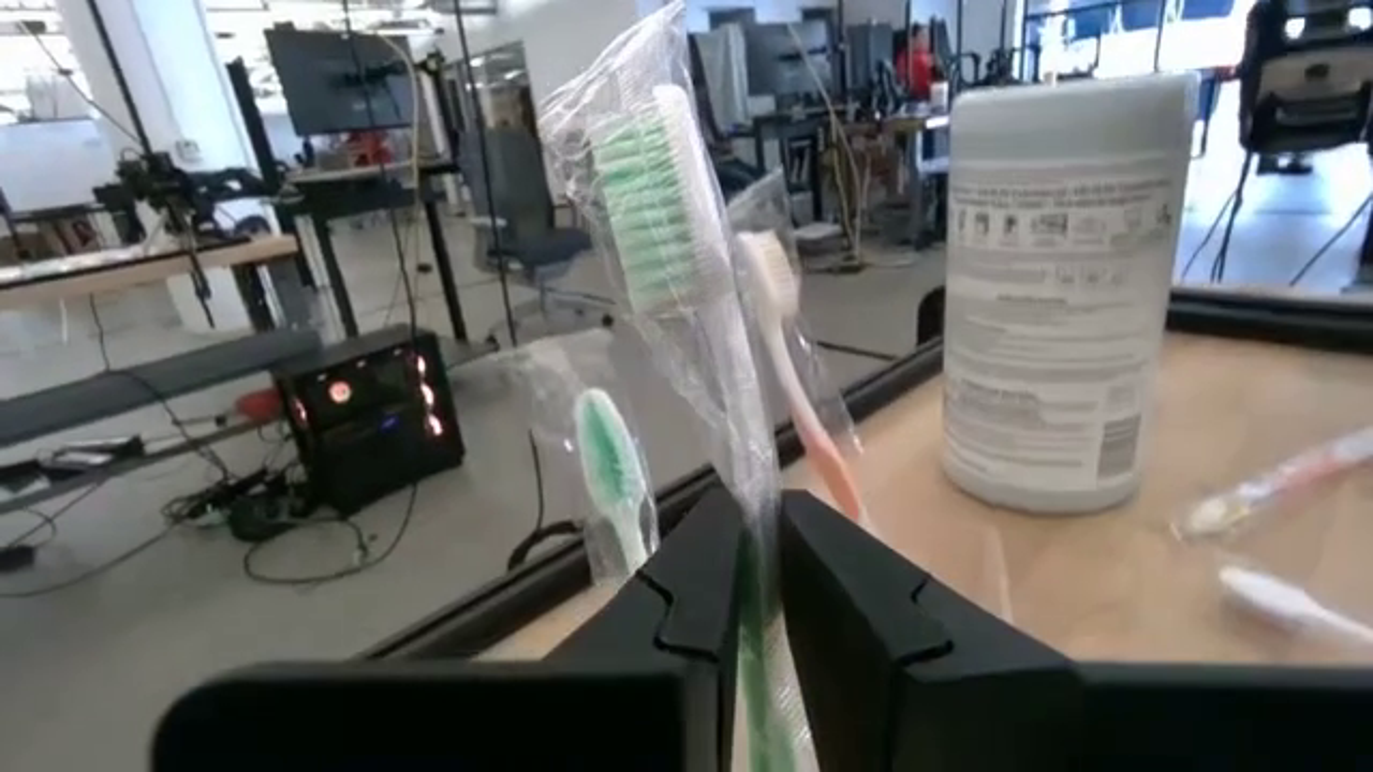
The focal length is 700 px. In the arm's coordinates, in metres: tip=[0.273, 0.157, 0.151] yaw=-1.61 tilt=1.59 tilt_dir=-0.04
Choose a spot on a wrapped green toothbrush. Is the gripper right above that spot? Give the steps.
Wrapped green toothbrush: pixel (668, 236)
Going straight down, the gripper lands at: (756, 514)
Gap right in the image ≈ -0.011 m
Gap up in the image ≈ 0.015 m
Image right, in the arm's axes = (cos(yaw), sin(yaw)) = (cos(-1.61), sin(-1.61)) = (-0.039, -0.999)
Image up, in the arm's axes = (-sin(yaw), cos(yaw)) = (0.999, -0.039)
Move = gap right × image right + gap up × image up = -0.011 × (-0.039, -0.999) + 0.015 × (0.999, -0.039) = (0.015, 0.010) m
New position = tip + move = (0.273, 0.157) + (0.015, 0.010) = (0.288, 0.167) m
Length of the move = √(0.015² + 0.010²) = 0.018 m
Lined up (within 0.02 m)? 0.018 < 0.02, so yes
